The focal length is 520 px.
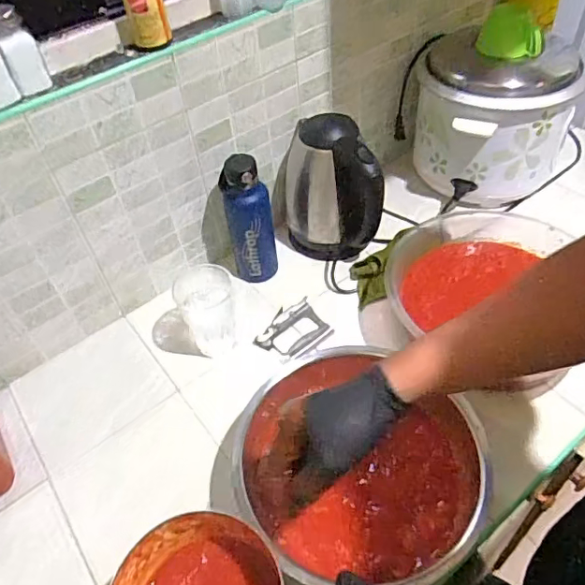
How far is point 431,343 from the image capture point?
46.2cm

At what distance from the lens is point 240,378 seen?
79.8cm

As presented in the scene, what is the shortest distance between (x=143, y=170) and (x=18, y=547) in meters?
0.504

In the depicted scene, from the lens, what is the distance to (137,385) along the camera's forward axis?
78.0cm

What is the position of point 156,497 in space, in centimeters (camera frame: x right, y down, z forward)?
(-18.1, 27.1, 70.6)

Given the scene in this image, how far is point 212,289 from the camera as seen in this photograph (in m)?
0.781

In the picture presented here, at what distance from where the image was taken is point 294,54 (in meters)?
0.784

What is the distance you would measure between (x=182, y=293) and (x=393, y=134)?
0.536 m

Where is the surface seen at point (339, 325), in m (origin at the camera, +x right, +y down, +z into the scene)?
(0.072, 0.050, 0.817)

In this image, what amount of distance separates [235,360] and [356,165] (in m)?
0.348

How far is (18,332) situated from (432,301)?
0.607 meters

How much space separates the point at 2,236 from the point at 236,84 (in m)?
0.380

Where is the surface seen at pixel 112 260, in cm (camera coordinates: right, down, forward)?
(-27.5, -4.9, 79.3)

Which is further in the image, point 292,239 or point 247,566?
point 292,239

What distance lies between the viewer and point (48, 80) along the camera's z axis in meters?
0.593

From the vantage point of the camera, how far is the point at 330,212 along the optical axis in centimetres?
83.8

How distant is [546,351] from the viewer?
18.15 inches

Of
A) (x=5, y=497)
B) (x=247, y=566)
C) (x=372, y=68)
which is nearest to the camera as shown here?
(x=247, y=566)

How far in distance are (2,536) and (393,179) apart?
0.864 meters

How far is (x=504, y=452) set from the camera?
2.197 ft

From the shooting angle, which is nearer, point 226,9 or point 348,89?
point 226,9

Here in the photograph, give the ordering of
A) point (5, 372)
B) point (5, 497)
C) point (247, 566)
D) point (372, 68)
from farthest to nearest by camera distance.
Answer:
1. point (372, 68)
2. point (5, 372)
3. point (5, 497)
4. point (247, 566)

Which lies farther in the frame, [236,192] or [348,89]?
[348,89]
